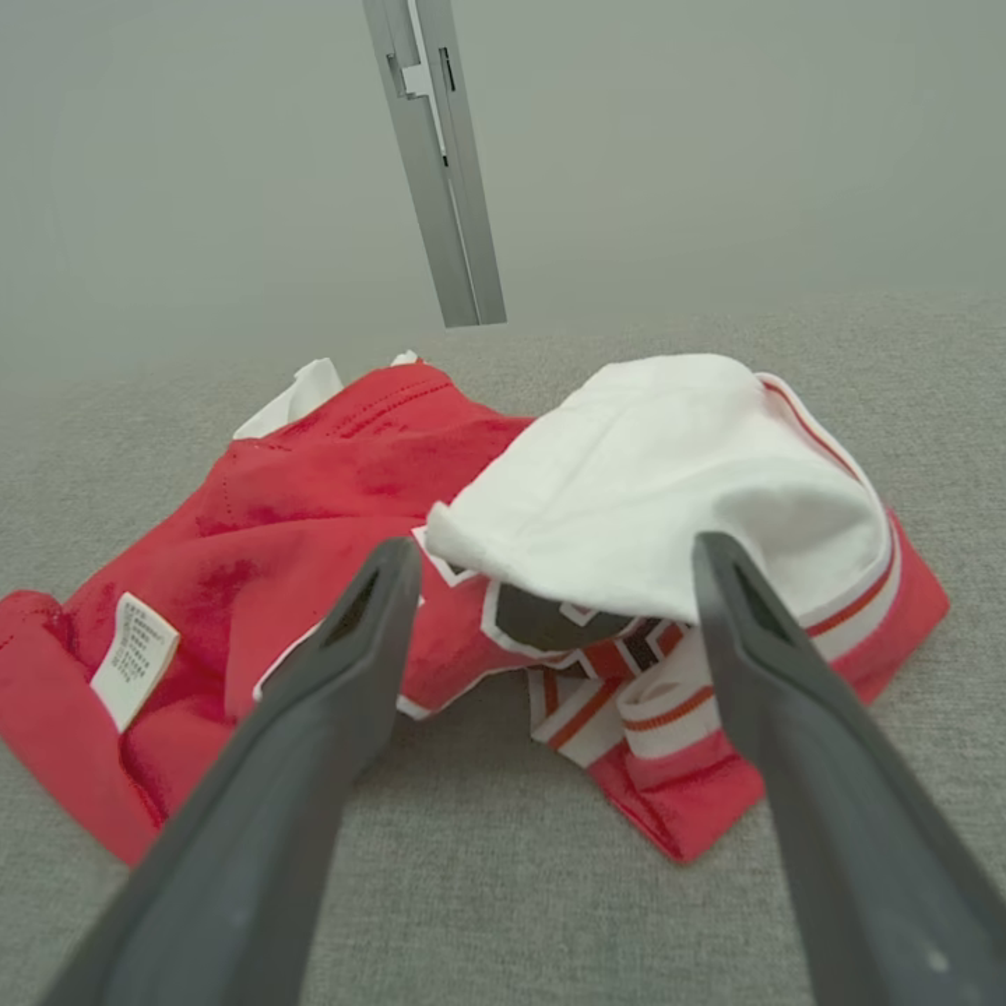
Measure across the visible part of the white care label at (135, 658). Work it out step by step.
Physical size ≈ 3.2 cm
Endpoints: (114, 719), (152, 611)
Size in pixels = √((152 − 114)² + (719 − 611)²) = 114 px
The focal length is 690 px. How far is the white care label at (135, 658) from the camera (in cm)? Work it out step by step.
Distance from the camera = focal length × physical size / size in pixels = 690 × 3.2 / 114 = 19.4 cm
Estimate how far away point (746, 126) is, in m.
0.618
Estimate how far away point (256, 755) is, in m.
0.069
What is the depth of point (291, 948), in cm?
6.4
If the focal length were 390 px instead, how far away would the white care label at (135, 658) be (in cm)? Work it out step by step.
Distance from the camera = focal length × physical size / size in pixels = 390 × 3.2 / 114 = 10.9 cm
